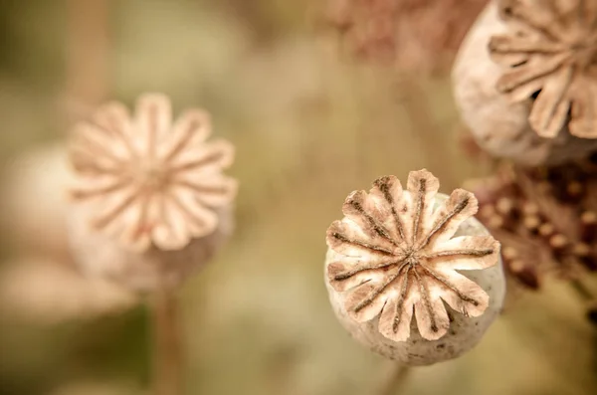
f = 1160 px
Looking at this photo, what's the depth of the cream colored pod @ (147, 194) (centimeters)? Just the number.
23.3
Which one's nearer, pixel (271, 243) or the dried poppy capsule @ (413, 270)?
dried poppy capsule @ (413, 270)
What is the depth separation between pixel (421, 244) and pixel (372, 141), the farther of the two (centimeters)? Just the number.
11.2
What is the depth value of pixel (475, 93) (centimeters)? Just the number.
21.1
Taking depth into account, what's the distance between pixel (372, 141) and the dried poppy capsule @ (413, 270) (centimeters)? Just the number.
11.6
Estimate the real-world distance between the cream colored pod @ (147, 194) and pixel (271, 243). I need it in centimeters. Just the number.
8.1
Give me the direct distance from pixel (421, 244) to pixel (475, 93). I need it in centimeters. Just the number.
3.5
